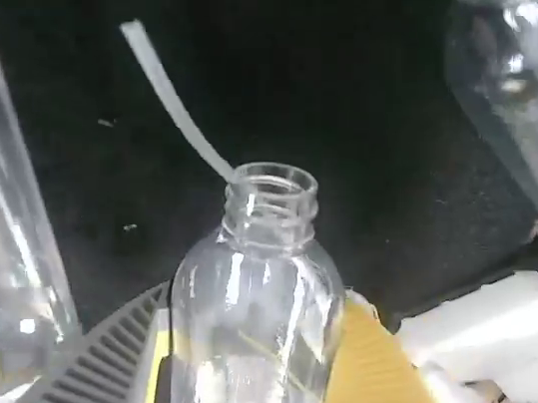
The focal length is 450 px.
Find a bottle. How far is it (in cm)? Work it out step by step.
Location: (258, 291)
Edges: (172, 320), (337, 320)
Size in the image = 337 − 172 = 165 px
True size ≈ 4.1 cm
Distance from the camera = focal length × true size ÷ size in the image = 450 × 4.1 ÷ 165 = 11.2 cm
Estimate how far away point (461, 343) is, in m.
0.166
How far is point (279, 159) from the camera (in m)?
0.128
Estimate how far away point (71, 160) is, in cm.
11.7
